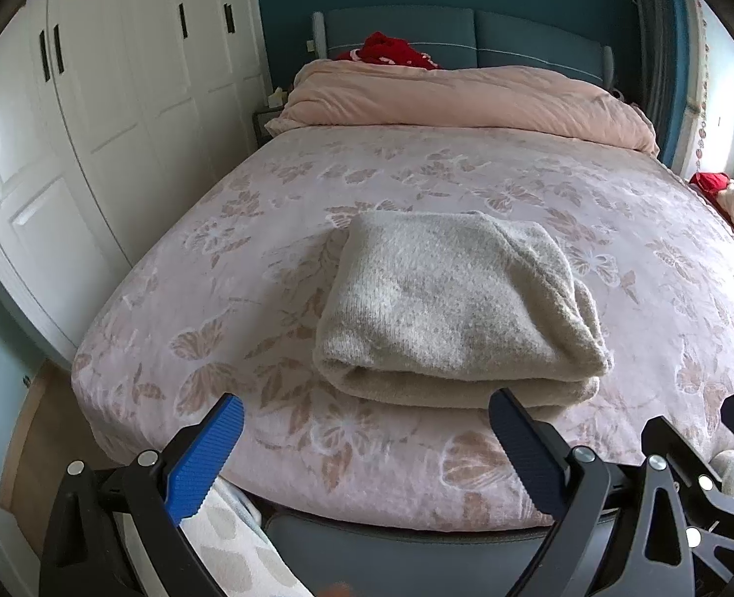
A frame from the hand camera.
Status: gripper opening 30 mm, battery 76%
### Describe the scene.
This is a bedroom with a large bed covered in a pink patterned sheet, and a folded, fuzzy, light-coloured knit item lies on it. White cupboards line the left side, and curtains hang on the right. Black gripper jaws with blue pads are visible at the bottom.

### how far away is the bed @ <178, 299> from the camera in this shot
A rough figure will do.
approx. 0.35 m

### Under 0.85 m from the camera, the spot at pixel <328, 186>? Reply YES or NO.
YES

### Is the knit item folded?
Yes, it is folded on the bed.

### Is the sweater @ <454, 309> less than 0.11 m away from where the picture was taken? Reply YES or NO.
NO

### The sweater @ <454, 309> from the bed @ <178, 299>, distance? A rough figure will do.
approx. 0.34 m

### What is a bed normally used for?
Sleeping and resting

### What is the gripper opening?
30 mm

